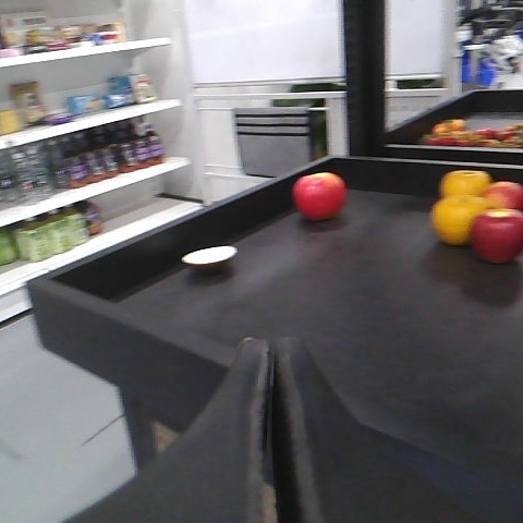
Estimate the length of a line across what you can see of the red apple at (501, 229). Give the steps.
Actual size ≈ 7.7 cm
Edge pixels: (501, 209), (501, 263)
Apparent size = 263 - 209 = 54 px
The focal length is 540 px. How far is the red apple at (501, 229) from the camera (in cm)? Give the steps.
Depth = focal length * actual size / apparent size = 540 * 7.7 / 54 = 77.0 cm
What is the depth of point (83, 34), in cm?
258.6
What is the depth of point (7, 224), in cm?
252.4
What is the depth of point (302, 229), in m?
1.00
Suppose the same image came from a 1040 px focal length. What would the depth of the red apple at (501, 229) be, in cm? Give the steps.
Depth = focal length * actual size / apparent size = 1040 * 7.7 / 54 = 148.3 cm
